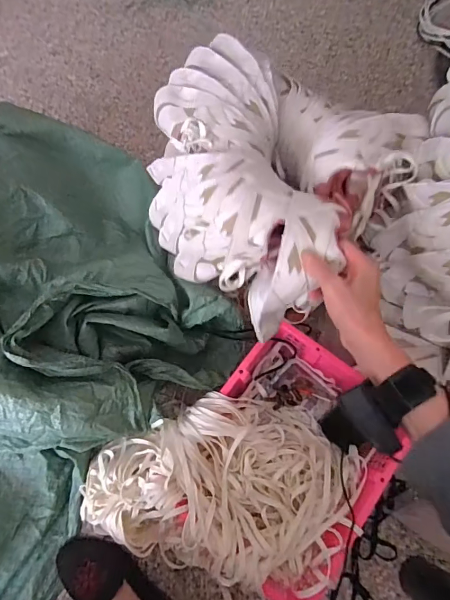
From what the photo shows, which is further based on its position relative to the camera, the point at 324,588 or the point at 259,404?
the point at 259,404

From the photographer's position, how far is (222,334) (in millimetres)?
671

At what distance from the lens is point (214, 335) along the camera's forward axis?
26.45 inches

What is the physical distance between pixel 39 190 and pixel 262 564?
63.9 cm

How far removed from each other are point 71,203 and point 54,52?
56.6 centimetres

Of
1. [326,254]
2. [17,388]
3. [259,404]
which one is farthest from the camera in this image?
[259,404]

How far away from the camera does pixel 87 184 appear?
26.64 inches

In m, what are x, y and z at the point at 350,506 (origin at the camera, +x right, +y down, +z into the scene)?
(0.185, 0.305, 0.581)

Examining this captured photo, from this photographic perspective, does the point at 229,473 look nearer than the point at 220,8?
Yes

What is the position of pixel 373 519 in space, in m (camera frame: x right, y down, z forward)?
(0.242, 0.357, 0.641)

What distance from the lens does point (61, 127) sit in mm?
624

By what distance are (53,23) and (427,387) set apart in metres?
1.164

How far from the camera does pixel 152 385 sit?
24.28 inches

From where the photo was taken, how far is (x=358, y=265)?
0.419 meters

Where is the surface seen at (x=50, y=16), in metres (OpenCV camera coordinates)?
(-0.436, -0.710, 0.983)

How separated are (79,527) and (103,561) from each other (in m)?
0.069

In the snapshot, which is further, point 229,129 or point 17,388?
point 229,129

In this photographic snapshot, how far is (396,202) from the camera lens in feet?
1.895

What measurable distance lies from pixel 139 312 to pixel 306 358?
11.53 inches

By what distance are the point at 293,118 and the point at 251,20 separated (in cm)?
53.8

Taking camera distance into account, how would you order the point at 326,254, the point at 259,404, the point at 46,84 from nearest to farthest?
the point at 326,254 < the point at 259,404 < the point at 46,84

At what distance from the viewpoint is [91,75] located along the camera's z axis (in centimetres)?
95.5

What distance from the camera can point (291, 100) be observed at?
64.3 cm
